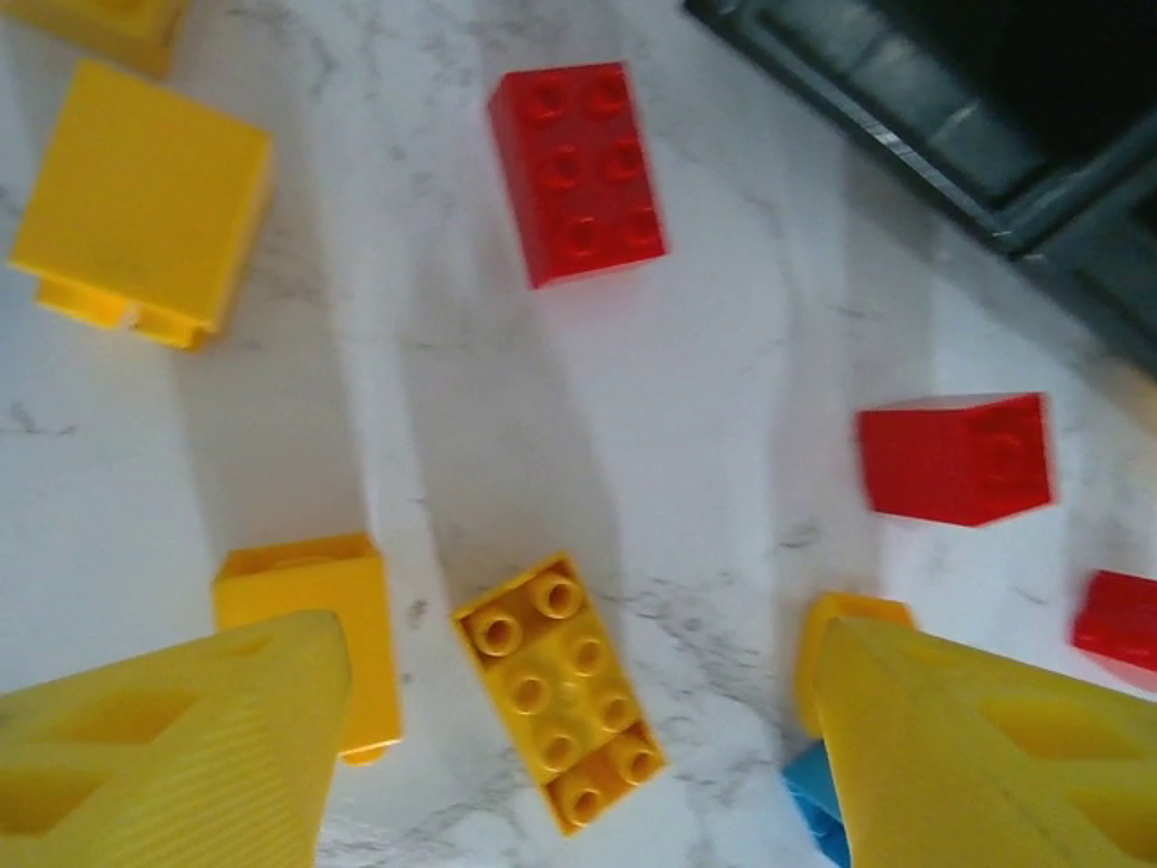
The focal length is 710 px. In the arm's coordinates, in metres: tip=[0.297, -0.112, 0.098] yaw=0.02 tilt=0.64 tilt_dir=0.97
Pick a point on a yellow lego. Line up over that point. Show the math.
Yellow lego: pixel (536, 641)
Spot straight below the gripper: (443, 547)
Gap right in the image ≈ 0.017 m
Gap up in the image ≈ -0.019 m
Image right, in the arm's axes = (cos(yaw), sin(yaw)) = (cos(0.02), sin(0.02)) = (1.000, 0.020)
Image up, in the arm's axes = (-sin(yaw), cos(yaw)) = (-0.020, 1.000)
Move = gap right * image right + gap up * image up = 0.017 * (1.000, 0.020) + (-0.019) * (-0.020, 1.000) = (0.017, -0.019) m
Goal = tip + move = (0.297, -0.112) + (0.017, -0.019) = (0.314, -0.131) m
Distance to move = sqrt(0.017^2 + (-0.019)^2) = 0.025 m
Lined up before moving (within 0.02 m)? 0.025 >= 0.02, so no
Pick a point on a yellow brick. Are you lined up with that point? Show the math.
Yellow brick: pixel (335, 574)
Spot straight below the gripper: (443, 547)
Gap right in the image ≈ -0.028 m
Gap up in the image ≈ 0.001 m
Image right, in the arm's axes = (cos(yaw), sin(yaw)) = (cos(0.02), sin(0.02)) = (1.000, 0.020)
Image up, in the arm's axes = (-sin(yaw), cos(yaw)) = (-0.020, 1.000)
Move = gap right * image right + gap up * image up = -0.028 * (1.000, 0.020) + 0.001 * (-0.020, 1.000) = (-0.028, 0.000) m
Goal = tip + move = (0.297, -0.112) + (-0.028, 0.000) = (0.269, -0.112) m
Distance to move = sqrt((-0.028)^2 + 0.000^2) = 0.028 m
Lined up (within 0.02 m)? 0.028 >= 0.02, so no
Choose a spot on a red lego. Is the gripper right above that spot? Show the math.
Red lego: pixel (568, 140)
Spot straight below the gripper: (443, 547)
Gap right in the image ≈ 0.023 m
Gap up in the image ≈ 0.097 m
Image right, in the arm's axes = (cos(yaw), sin(yaw)) = (cos(0.02), sin(0.02)) = (1.000, 0.020)
Image up, in the arm's axes = (-sin(yaw), cos(yaw)) = (-0.020, 1.000)
Move = gap right * image right + gap up * image up = 0.023 * (1.000, 0.020) + 0.097 * (-0.020, 1.000) = (0.021, 0.097) m
Goal = tip + move = (0.297, -0.112) + (0.021, 0.097) = (0.318, -0.015) m
Distance to move = sqrt(0.021^2 + 0.097^2) = 0.099 m
Lined up (within 0.02 m)? 0.099 >= 0.02, so no
